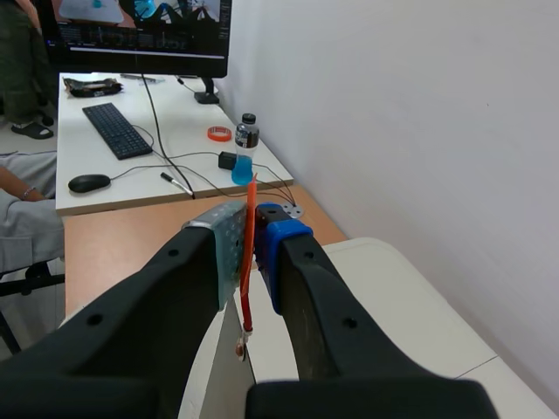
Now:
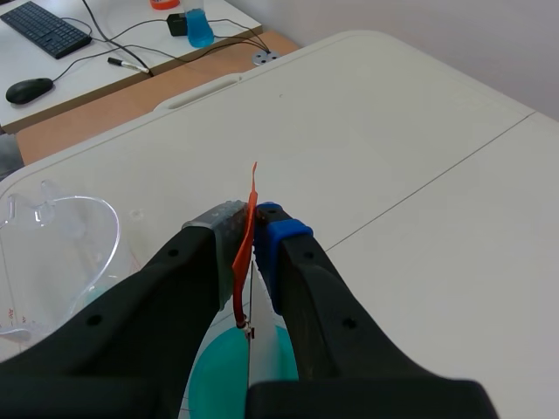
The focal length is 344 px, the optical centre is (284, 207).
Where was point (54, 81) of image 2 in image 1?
[111, 180]
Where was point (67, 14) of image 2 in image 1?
[138, 123]
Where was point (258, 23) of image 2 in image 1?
[290, 176]
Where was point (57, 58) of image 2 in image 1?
[119, 159]
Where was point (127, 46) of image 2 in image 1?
[179, 166]
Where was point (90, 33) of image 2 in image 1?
[152, 145]
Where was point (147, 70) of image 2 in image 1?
[191, 192]
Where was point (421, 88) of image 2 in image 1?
[415, 308]
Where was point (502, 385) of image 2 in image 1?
out of view
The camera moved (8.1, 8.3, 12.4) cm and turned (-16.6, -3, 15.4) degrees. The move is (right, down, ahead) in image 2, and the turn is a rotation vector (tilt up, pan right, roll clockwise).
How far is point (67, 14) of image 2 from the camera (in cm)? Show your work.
Match in image 1: (138, 123)
Lens distortion: small
Corrected for the turn = (138, 123) rotated by (16.6, 3, -15.4) degrees = (113, 56)
Shift in x = 113 - 67 = 46 px
Pixels from centre = 113 - 284 = -171 px
Depth = (focal length * move right - pixels from centre * move ahead) / shift = (344 * 8.1 - (-171) * 12.4) / 46 = (2786.4 - (-2120.4)) / 46 = 4906.8 / 46 = 106.7 cm
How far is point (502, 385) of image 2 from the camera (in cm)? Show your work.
Match in image 1: out of view, so can't triangulate
Depth by eye: about 21.9 cm
